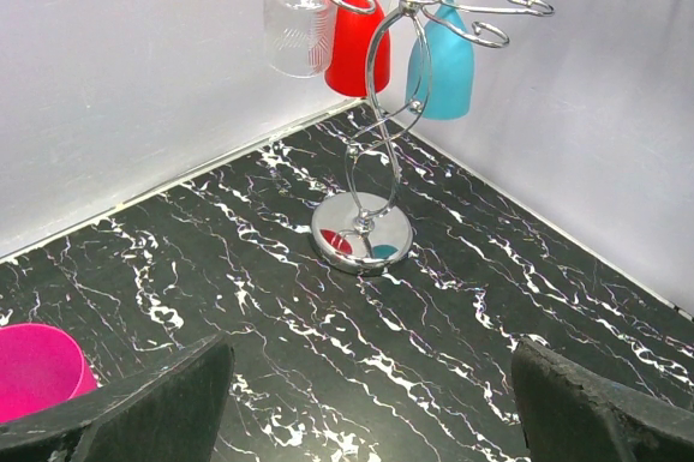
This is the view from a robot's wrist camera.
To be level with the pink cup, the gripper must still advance 9.9 cm.
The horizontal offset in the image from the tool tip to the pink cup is 25.0 cm to the left.
